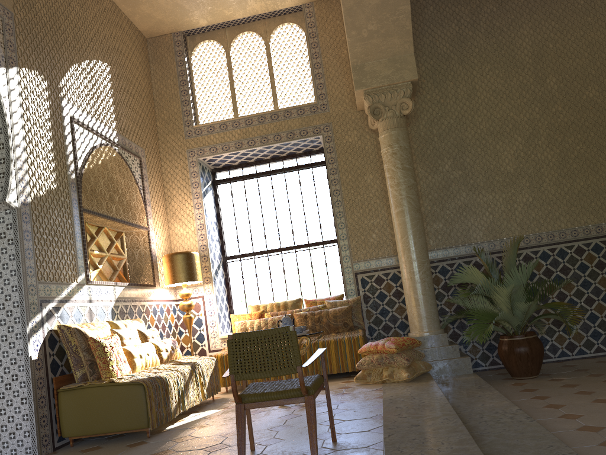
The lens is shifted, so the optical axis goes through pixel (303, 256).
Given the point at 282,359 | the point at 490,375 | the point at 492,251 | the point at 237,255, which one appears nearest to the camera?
the point at 282,359

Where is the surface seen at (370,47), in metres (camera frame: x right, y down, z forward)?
(1.28, -3.97, 9.96)

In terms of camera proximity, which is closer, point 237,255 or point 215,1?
point 215,1

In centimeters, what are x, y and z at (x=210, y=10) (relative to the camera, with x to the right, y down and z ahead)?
(-199, -532, 1135)

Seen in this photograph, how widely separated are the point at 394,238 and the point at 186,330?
4868mm

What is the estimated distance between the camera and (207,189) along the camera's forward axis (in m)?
12.0

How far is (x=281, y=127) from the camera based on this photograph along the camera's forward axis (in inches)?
450

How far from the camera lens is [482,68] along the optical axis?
1089cm

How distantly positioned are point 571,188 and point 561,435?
6.42m

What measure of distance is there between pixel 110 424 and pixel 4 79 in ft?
15.3

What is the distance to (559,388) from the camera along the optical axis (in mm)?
7859

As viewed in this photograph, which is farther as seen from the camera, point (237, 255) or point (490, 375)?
point (237, 255)

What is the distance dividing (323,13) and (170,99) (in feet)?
12.8

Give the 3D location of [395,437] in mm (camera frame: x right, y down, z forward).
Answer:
(881, 1728, 5017)

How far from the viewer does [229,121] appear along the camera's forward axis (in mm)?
11605

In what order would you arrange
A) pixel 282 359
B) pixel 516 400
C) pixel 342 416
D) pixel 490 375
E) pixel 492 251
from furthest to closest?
pixel 492 251 → pixel 490 375 → pixel 516 400 → pixel 342 416 → pixel 282 359

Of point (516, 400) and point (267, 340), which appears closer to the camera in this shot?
point (267, 340)

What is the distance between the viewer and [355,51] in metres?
10.0

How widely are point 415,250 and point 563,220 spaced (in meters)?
3.17

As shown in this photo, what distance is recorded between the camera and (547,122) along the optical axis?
10605mm

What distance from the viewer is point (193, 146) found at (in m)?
11.7

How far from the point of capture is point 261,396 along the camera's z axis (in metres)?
4.72

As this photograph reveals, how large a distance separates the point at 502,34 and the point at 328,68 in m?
3.65
